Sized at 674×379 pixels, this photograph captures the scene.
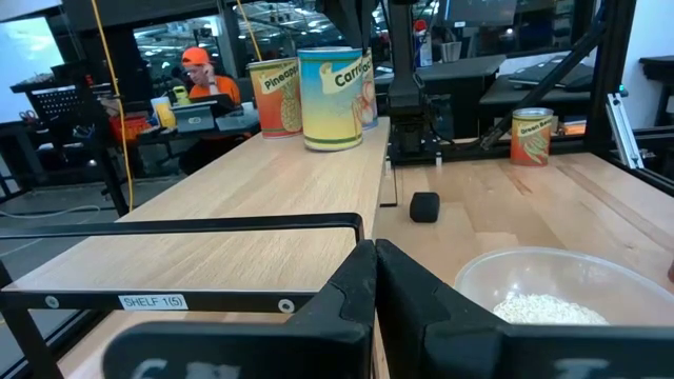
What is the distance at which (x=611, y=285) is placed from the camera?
0.285 metres

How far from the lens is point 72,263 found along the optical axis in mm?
191

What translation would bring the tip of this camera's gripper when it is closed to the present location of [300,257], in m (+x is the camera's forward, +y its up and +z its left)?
(0.063, -0.014, 0.030)

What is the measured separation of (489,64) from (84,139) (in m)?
2.095

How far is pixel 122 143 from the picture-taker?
6.484 ft

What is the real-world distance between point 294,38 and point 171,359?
3702 mm

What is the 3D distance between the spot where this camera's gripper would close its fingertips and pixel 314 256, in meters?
0.068

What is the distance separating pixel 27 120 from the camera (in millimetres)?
2123

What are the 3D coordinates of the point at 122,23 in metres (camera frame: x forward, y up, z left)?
(3.149, 1.579, 2.030)

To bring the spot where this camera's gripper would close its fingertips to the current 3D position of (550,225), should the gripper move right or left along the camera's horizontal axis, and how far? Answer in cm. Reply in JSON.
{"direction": "right", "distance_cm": 26.8}

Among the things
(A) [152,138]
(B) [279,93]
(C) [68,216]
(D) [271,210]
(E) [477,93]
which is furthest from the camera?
(C) [68,216]

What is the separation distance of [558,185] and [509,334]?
0.625 metres

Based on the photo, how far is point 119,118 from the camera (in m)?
1.993

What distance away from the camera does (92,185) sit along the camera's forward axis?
11.862 feet

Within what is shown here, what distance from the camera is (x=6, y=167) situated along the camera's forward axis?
3.413m

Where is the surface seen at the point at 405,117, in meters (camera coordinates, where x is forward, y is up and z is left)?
(0.709, 0.157, -0.137)

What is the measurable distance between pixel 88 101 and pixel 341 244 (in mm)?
2191

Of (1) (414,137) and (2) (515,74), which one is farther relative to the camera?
(2) (515,74)

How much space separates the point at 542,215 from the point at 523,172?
0.576 feet

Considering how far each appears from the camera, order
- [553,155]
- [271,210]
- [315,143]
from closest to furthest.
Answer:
[271,210], [315,143], [553,155]

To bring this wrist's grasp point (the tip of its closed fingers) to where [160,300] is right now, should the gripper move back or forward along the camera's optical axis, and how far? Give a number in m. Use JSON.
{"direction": "forward", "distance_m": 0.050}

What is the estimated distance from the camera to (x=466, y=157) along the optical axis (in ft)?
2.393

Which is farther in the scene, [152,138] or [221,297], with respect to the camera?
[152,138]

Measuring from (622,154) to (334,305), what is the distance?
0.751m

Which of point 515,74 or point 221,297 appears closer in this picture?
point 221,297

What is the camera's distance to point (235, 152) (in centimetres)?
42.0

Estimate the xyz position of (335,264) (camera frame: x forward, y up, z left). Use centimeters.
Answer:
(16.3, -3.4, 0.2)
